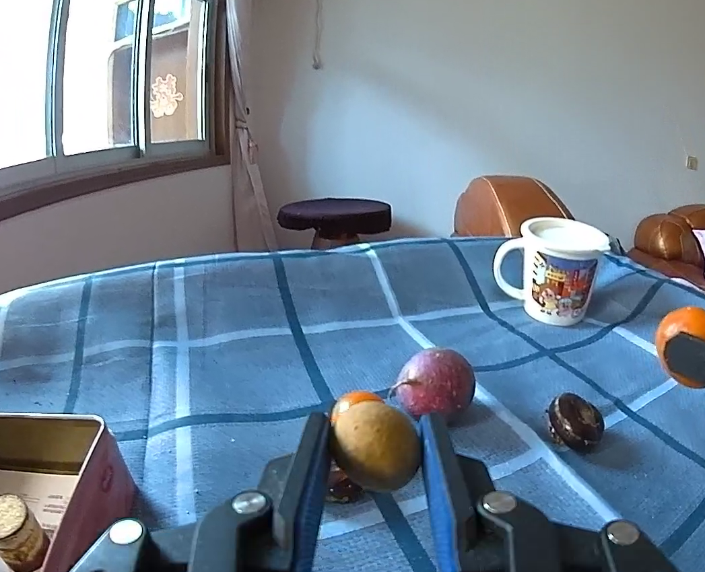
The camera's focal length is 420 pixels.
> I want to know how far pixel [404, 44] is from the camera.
The camera is 216.3 centimetres from pixel [404, 44].
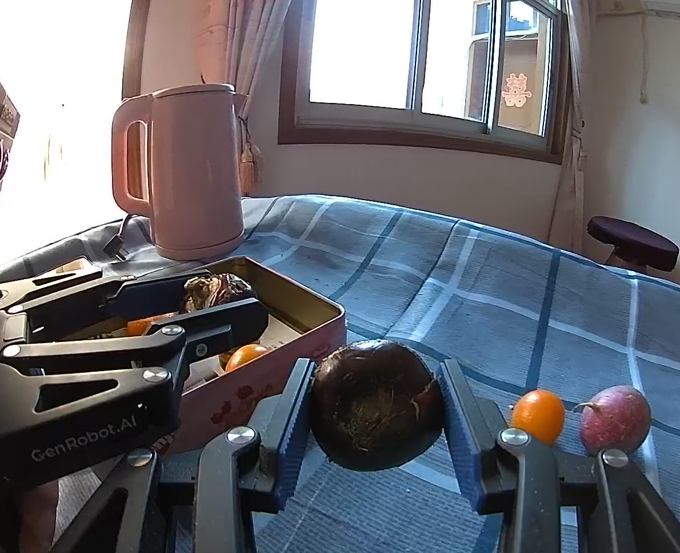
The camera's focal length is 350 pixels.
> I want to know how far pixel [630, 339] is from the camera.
The camera is 26.1 centimetres from pixel [630, 339].
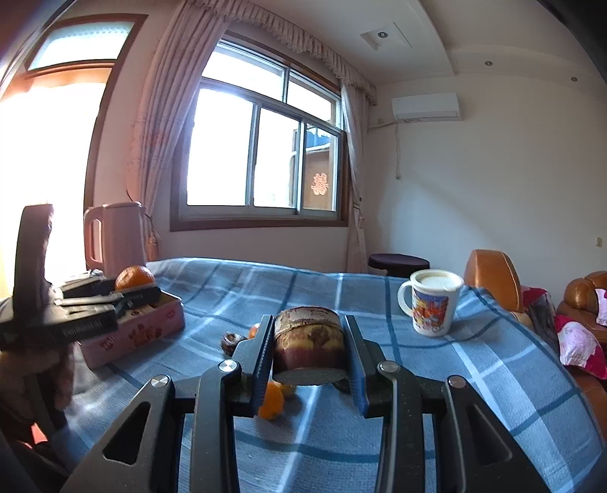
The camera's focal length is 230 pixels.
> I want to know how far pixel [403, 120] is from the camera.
The camera is 214.2 centimetres from pixel [403, 120].
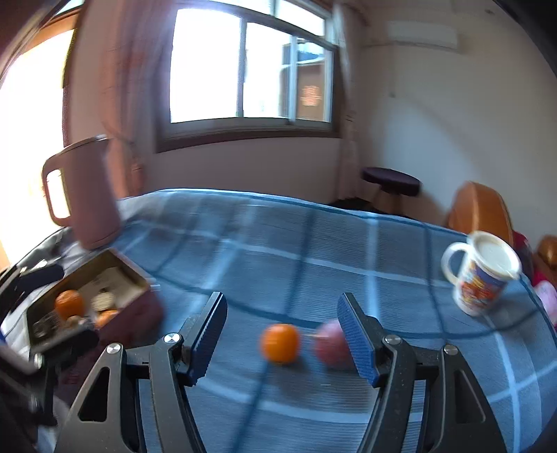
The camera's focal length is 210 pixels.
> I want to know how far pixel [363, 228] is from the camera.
The camera is 32.6 centimetres from pixel [363, 228].
